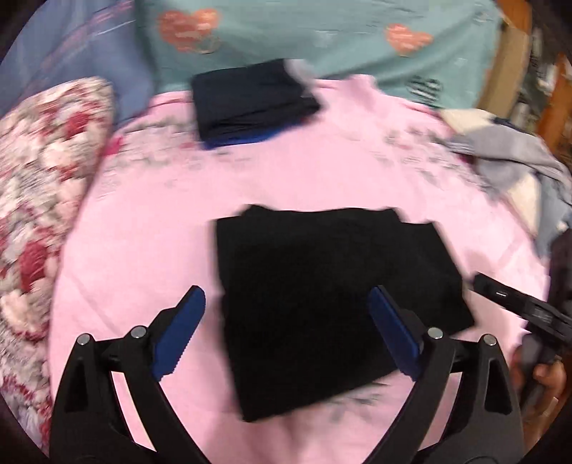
the spot at x=381, y=299 depth (from camera)	95mm
the spot at x=244, y=294 z distance from camera	221mm
foreground pick, the spot at x=265, y=259 vs the spot at x=295, y=116	the spot at x=265, y=259
lens-to-spot at x=124, y=330 distance	191mm
Euclidean the spot at x=139, y=104–the spot at x=265, y=259	476mm
depth at the spot at x=300, y=187	336mm
dist the spot at x=244, y=294 to the spot at x=300, y=187	187mm
